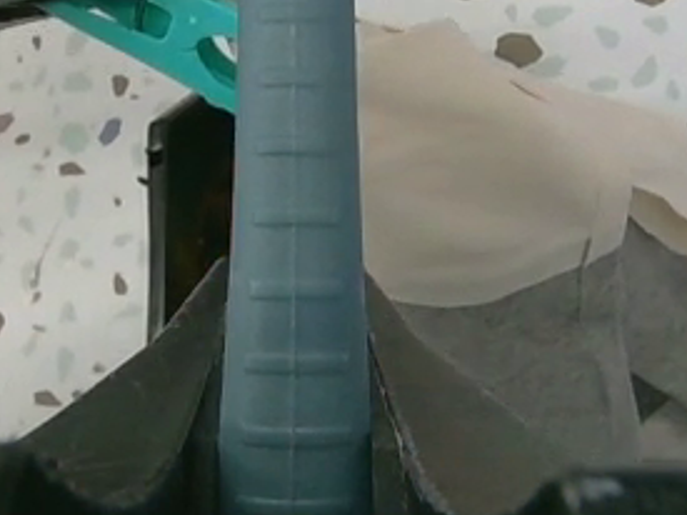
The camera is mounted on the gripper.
The z-distance from the camera to the surface at [326, 93] is nine centimetres.
Measured from the camera, the closer of the surface at [610, 483] and the surface at [503, 451] is the surface at [610, 483].
Between the surface at [193, 436] and the surface at [483, 168], the one lying at greater depth is the surface at [483, 168].
